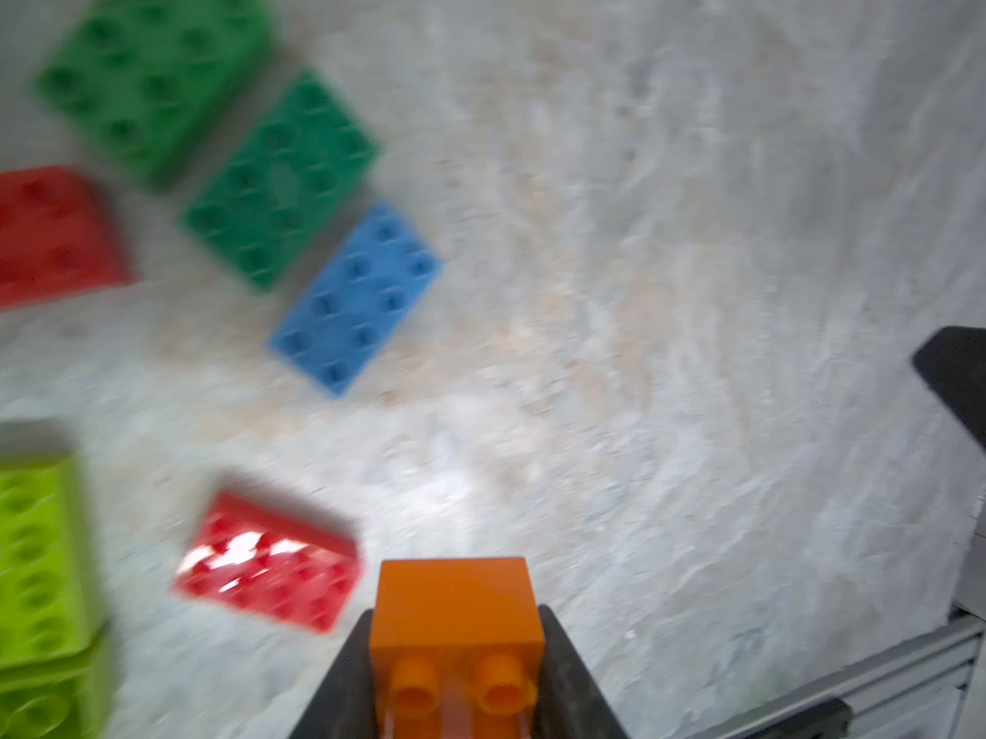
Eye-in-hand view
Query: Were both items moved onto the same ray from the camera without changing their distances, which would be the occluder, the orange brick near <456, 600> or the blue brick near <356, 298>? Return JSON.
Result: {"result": "the orange brick"}
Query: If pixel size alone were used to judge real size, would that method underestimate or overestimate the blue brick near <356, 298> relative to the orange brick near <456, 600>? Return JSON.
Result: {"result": "underestimate"}
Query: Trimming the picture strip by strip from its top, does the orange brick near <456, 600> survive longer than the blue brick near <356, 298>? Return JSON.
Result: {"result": "yes"}
